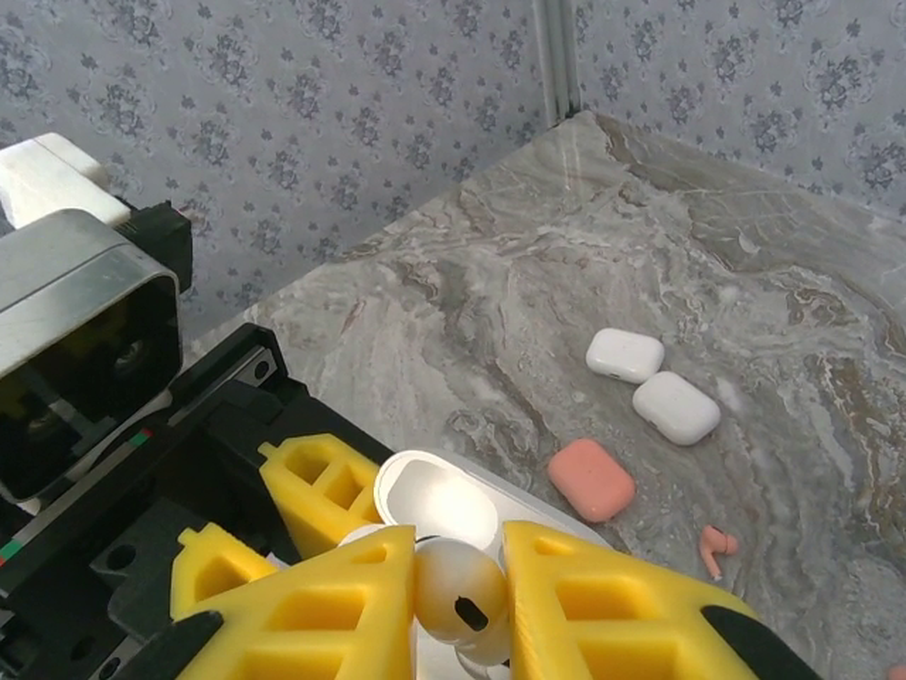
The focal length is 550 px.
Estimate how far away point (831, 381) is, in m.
0.414
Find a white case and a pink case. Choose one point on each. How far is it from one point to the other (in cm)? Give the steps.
White case: at (684, 414), depth ≈ 40.4 cm
Pink case: at (583, 471), depth ≈ 39.4 cm
Gap in the image plane ≈ 8.6 cm
Depth gap = 40.4 - 39.4 = 1.0 cm
Straight-line distance = √(gap in the image plane² + depth gap²) = √(8.6² + 1.0²) = 8.7 cm
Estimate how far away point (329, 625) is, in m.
0.073
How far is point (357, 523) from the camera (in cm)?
13.5
